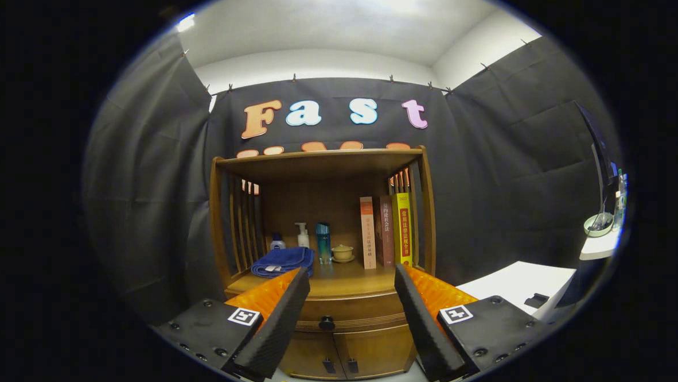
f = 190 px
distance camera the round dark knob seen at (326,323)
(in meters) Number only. 0.350
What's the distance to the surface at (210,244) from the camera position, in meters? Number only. 0.974
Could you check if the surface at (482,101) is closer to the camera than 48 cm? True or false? False.
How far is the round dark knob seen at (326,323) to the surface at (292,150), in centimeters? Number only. 109.7
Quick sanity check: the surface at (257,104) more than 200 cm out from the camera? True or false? False.
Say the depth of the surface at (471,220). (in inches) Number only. 43.0
